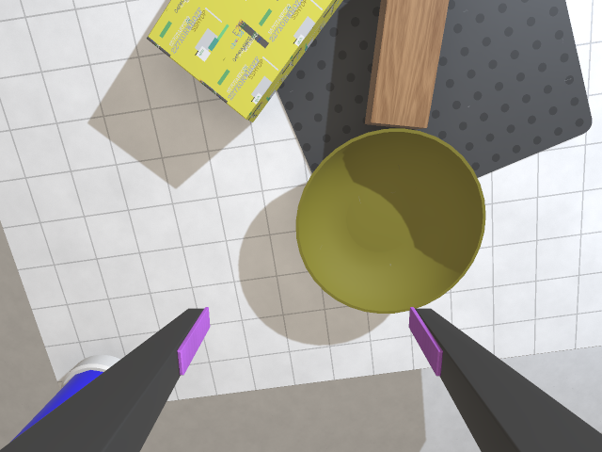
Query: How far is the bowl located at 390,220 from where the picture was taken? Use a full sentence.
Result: In this image, the depth of the bowl located at 390,220 is roughly 38.7 cm.
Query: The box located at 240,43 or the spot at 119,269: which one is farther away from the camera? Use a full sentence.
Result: Comparing how far the box located at 240,43 and the spot at 119,269 are from the camera, the farther is the spot at 119,269.
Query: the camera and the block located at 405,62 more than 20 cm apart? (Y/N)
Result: Y
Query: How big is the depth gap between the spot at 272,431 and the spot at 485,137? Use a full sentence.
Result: With the spot at 485,137 set to zero depth, the spot at 272,431 sits at 89.7 cm.
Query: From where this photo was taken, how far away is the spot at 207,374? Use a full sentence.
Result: The spot at 207,374 sits 43.6 cm from the camera.
